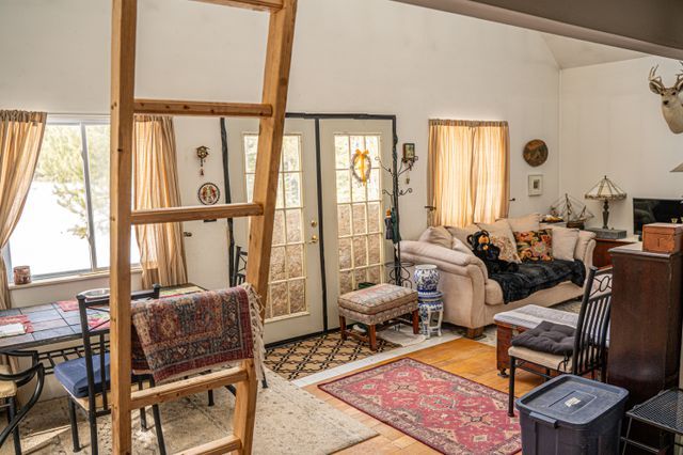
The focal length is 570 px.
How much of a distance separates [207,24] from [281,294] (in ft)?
8.08

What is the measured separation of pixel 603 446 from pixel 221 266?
3.40 metres

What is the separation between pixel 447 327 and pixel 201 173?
2859 millimetres

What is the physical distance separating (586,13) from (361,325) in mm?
3624

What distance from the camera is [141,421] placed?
3756mm

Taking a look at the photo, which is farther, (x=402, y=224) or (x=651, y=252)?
(x=402, y=224)

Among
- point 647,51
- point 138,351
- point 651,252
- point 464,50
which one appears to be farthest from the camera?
point 464,50

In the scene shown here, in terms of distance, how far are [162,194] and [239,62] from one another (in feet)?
4.39

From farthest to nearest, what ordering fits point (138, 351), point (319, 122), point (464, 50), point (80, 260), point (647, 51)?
1. point (464, 50)
2. point (319, 122)
3. point (80, 260)
4. point (647, 51)
5. point (138, 351)

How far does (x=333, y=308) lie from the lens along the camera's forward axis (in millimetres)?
5656

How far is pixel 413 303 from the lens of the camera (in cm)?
536

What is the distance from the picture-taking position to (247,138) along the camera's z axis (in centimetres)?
506

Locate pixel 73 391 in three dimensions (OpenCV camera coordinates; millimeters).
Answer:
(-1513, 924, 3201)

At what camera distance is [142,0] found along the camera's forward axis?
442 cm

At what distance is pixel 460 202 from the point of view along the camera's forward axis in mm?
6574

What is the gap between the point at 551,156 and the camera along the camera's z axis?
7.73m

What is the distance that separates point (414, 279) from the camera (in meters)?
5.58

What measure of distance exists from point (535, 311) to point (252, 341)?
324 centimetres

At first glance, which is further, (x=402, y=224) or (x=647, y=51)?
(x=402, y=224)

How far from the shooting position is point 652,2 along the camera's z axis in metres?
2.89

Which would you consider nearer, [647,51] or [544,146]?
[647,51]

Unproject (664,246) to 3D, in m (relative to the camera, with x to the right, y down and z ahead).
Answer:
(1.41, 0.08, 2.48)

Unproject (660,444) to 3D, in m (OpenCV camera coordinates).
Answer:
(1.43, 0.97, 2.55)
